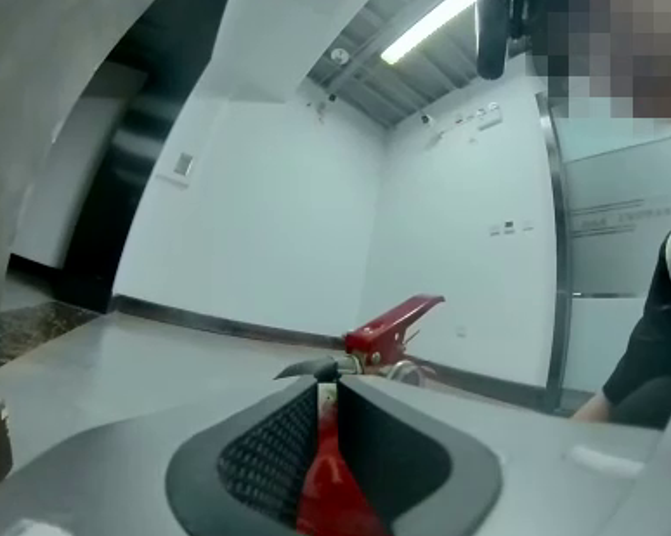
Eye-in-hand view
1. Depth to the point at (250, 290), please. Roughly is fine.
2.4 meters
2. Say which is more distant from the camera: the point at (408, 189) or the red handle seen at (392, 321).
the point at (408, 189)
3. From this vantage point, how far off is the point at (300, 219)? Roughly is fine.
2.7 meters
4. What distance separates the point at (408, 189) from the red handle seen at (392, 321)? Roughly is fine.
3.0 meters
